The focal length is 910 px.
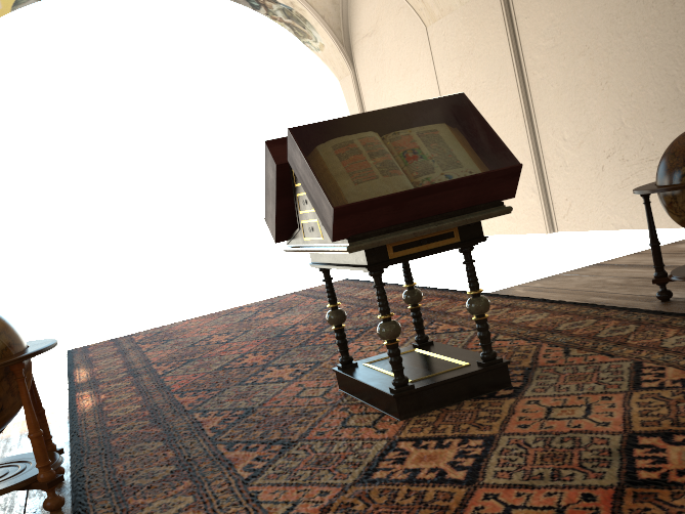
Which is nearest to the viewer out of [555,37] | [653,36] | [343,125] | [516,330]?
[343,125]

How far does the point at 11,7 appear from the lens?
21.3 metres

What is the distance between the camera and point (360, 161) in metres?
5.57

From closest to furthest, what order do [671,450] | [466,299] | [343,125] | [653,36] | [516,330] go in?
[671,450] < [343,125] < [516,330] < [466,299] < [653,36]

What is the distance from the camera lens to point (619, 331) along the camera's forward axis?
6812 millimetres

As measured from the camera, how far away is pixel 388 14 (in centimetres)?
1974

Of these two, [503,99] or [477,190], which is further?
[503,99]

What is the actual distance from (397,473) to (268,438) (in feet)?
4.87

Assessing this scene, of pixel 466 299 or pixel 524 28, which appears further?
pixel 524 28

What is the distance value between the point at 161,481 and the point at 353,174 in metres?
2.22

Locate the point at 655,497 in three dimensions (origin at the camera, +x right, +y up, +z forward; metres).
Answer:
(1.28, -0.98, 3.69)

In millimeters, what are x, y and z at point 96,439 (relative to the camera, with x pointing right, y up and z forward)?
(-1937, -1442, 7101)

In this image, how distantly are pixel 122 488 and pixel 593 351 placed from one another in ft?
10.9

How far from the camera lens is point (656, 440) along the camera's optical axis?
14.2ft

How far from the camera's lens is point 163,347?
38.2ft

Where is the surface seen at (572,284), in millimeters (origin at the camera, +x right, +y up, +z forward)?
(2428, -288, 9584)

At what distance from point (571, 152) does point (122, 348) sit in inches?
292

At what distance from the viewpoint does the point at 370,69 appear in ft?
70.5

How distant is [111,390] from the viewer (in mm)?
9258

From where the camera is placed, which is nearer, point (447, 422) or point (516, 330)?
point (447, 422)

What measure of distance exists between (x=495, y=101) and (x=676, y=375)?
36.7 feet

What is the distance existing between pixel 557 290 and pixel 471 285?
3.81 m

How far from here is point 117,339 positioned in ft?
45.2
